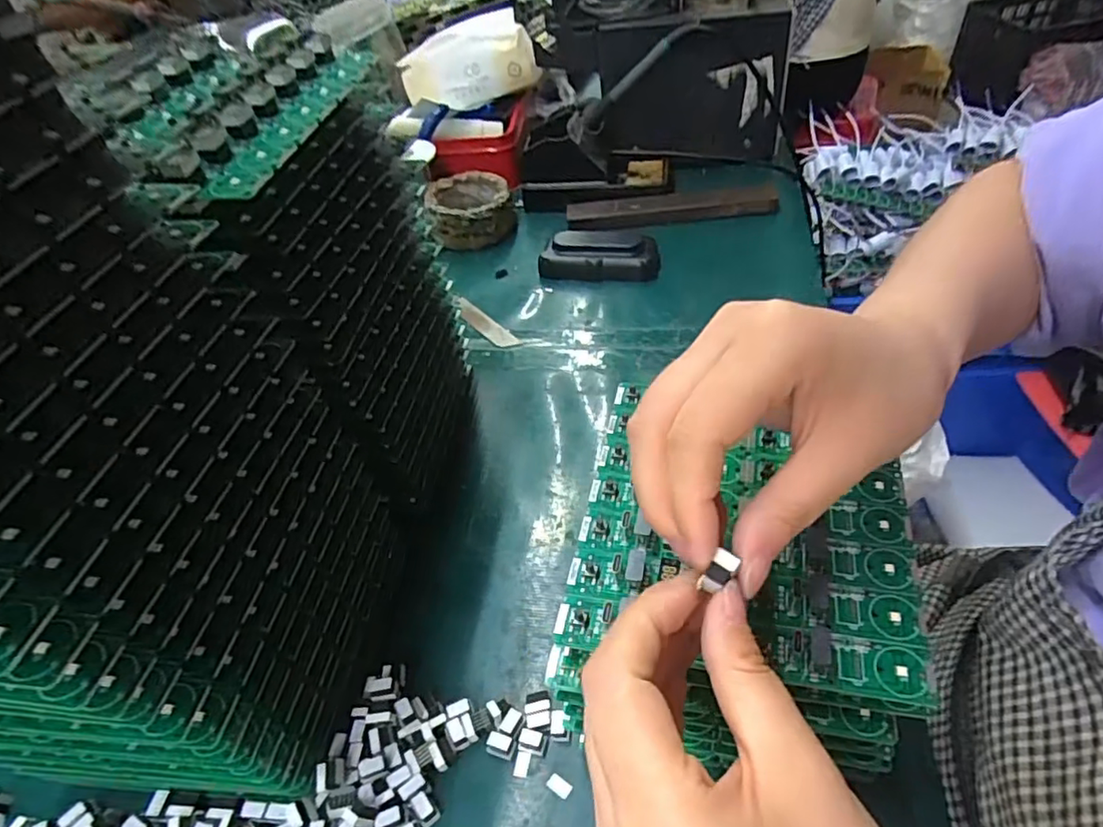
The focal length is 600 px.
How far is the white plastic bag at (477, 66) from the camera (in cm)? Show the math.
Edge pixels: (404, 92), (532, 42)
Actual size ≈ 14.9 cm
Size in pixels = √((532 - 404)² + (92 - 42)²) = 137 px
Depth = focal length · actual size / size in pixels = 600 · 14.9 / 137 = 65.3 cm
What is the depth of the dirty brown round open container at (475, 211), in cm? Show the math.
Edge pixels: (424, 212), (517, 212)
Actual size ≈ 9.4 cm
Size in pixels = 517 - 424 = 93 px
Depth = focal length · actual size / size in pixels = 600 · 9.4 / 93 = 60.6 cm
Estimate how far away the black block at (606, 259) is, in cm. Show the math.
Edge pixels: (539, 257), (660, 258)
Actual size ≈ 11.3 cm
Size in pixels = √((660 - 539)² + (258 - 257)²) = 121 px
Depth = focal length · actual size / size in pixels = 600 · 11.3 / 121 = 56.0 cm
